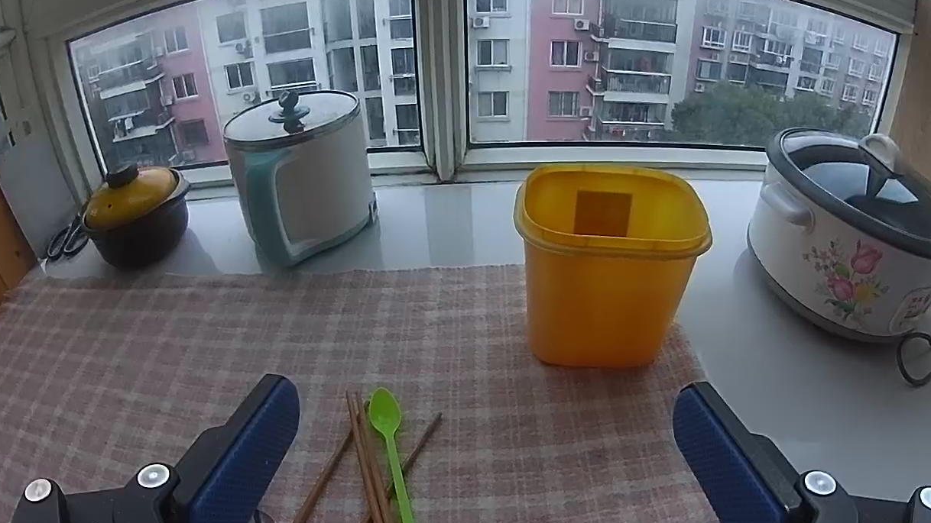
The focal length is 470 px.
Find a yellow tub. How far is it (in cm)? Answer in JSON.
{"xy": [605, 276], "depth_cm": 31.7}
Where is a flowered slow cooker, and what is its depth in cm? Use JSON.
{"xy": [858, 241], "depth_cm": 32.7}
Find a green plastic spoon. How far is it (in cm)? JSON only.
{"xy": [399, 470], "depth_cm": 30.4}
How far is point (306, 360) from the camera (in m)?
0.397
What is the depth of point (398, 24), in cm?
60.0
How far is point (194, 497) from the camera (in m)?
0.064
